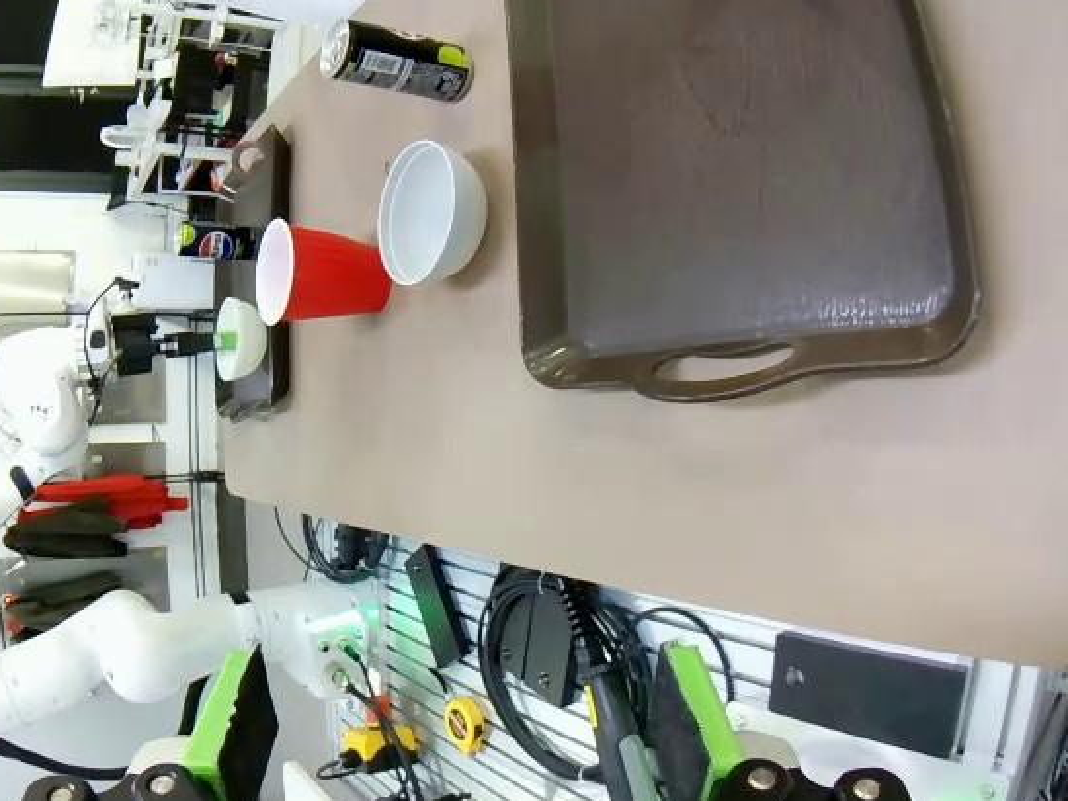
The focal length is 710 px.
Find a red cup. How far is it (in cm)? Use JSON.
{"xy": [315, 276], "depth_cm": 59.6}
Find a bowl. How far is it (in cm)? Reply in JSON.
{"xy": [432, 210], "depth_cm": 56.8}
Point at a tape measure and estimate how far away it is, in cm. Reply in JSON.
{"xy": [463, 716], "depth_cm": 82.3}
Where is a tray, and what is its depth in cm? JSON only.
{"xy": [740, 188], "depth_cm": 32.9}
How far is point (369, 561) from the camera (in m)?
1.001
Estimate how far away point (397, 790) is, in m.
0.938
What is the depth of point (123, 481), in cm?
401.4
